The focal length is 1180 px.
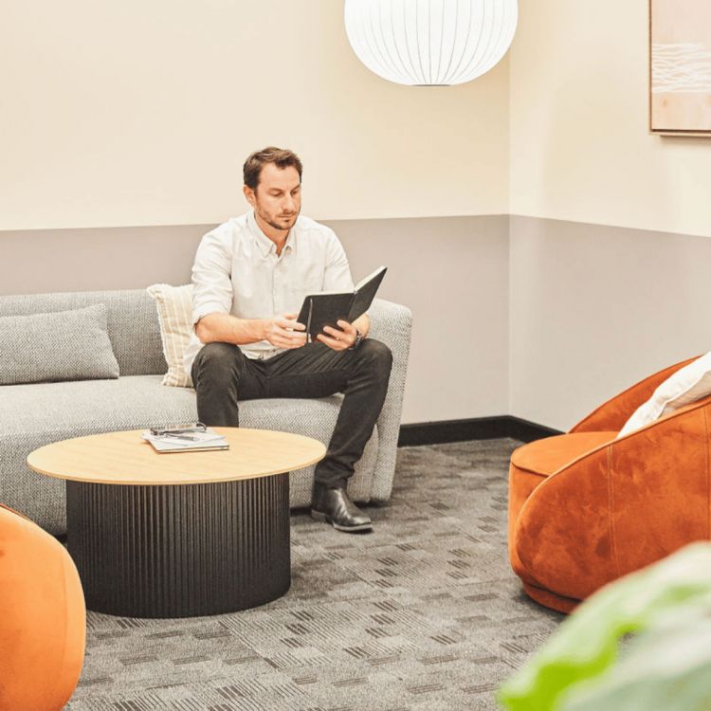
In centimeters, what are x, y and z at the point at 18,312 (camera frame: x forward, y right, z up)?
(448, -128, 16)

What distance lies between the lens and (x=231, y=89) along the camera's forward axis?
194 inches

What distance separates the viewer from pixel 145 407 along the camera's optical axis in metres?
4.07

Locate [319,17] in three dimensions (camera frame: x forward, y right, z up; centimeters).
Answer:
(506, -15, 145)

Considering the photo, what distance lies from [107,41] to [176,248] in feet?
2.88

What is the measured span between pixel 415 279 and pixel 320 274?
109 centimetres

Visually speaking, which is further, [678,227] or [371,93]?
[371,93]

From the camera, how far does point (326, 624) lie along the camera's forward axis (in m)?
3.11

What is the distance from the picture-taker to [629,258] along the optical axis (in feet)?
15.3

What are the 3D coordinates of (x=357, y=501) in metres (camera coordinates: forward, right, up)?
(4.37, 0.01, -0.54)

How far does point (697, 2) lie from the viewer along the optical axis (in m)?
4.09

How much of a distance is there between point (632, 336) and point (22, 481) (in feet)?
7.87

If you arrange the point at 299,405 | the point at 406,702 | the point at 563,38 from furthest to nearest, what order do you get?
the point at 563,38 → the point at 299,405 → the point at 406,702

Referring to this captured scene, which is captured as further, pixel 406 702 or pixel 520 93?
pixel 520 93

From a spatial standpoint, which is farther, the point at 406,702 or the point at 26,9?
the point at 26,9

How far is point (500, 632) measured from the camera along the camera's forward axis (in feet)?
9.88

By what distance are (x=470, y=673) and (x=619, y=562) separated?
1.62 feet

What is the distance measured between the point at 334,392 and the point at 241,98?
4.74 ft

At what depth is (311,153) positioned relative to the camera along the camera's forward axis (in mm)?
5105

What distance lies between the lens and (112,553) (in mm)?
3184

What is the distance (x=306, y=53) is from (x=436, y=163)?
0.77 m

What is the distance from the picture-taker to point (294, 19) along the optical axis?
501 cm

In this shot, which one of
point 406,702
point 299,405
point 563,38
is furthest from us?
point 563,38
